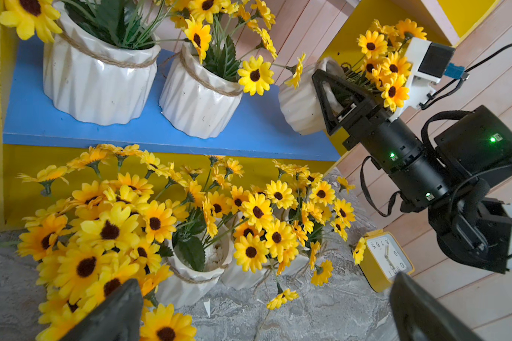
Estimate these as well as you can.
gripper tip distance to the white ribbed sunflower pot @ <98, 77> (cm): 21.2
the blue board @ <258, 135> ahead of fingertips along the approach axis (cm): 29.2
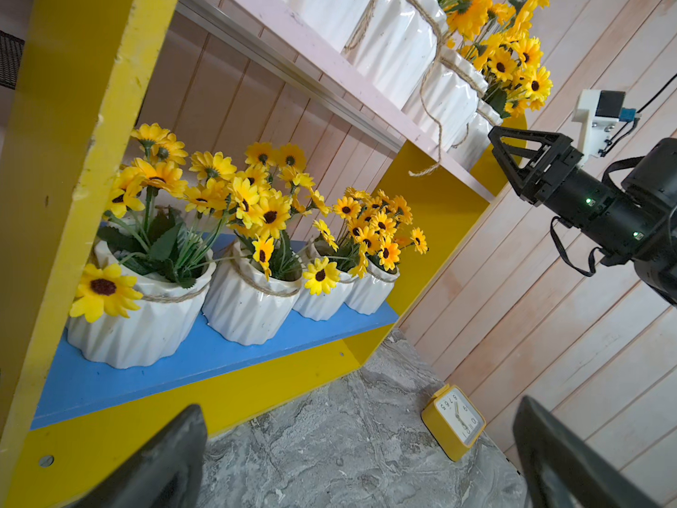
gripper tip distance to the sunflower pot @ <121, 342> (cm): 22.1
the blue board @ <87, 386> ahead of fingertips along the approach axis (cm): 8.9
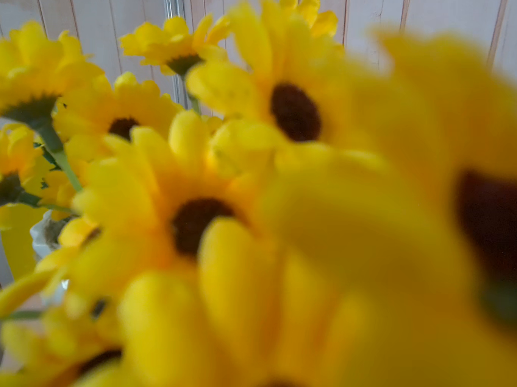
gripper tip distance to the sunflower @ <417, 214> (cm): 7.4
